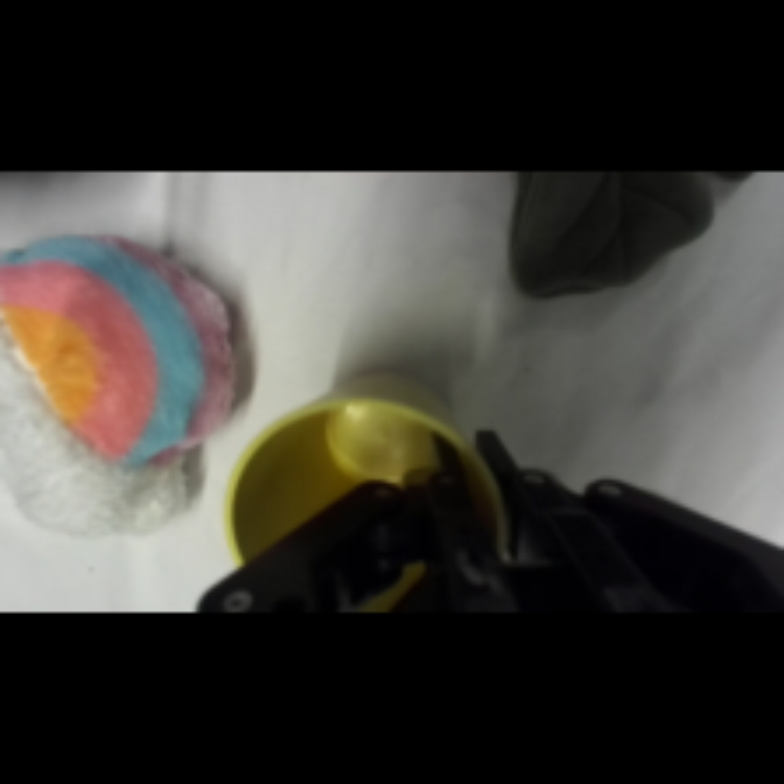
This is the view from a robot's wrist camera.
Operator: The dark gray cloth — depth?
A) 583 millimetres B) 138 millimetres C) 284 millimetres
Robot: B)
